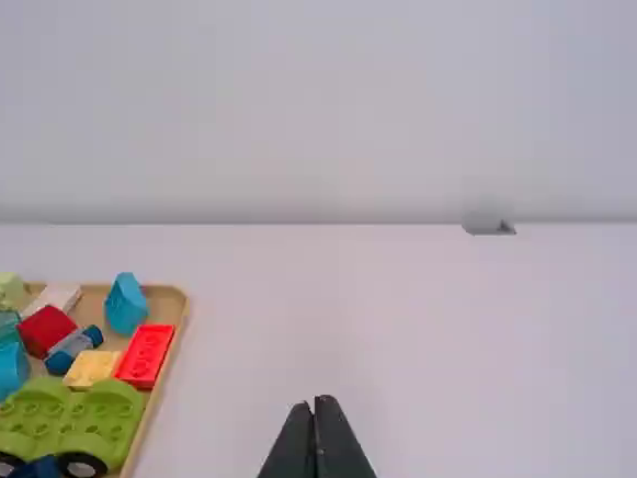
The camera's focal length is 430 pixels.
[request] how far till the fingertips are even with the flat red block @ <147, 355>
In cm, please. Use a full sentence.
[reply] The fingertips would draw level with the flat red block @ <147, 355> after a forward move of 20.6 cm.
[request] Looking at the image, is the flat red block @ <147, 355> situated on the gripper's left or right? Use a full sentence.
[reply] To bring the tool in line with the flat red block @ <147, 355>, nudge it left.
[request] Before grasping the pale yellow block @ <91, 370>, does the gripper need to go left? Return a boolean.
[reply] true
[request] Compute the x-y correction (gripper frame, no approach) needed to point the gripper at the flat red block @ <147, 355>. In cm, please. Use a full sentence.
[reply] The sideways and vertical offset from the gripper's axis to the flat red block @ <147, 355> is 13.3 cm to the left and 14.1 cm down.
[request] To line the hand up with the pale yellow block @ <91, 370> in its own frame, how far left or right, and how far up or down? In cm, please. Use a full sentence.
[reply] To line the gripper up with the pale yellow block @ <91, 370> in its own frame, it should move 16.7 cm to the left and 13.8 cm down.
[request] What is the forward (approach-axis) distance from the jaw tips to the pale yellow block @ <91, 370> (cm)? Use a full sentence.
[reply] Ignoring sideways offset, the pale yellow block @ <91, 370> is ahead of the fingertips along the approach axis by 18.4 cm.
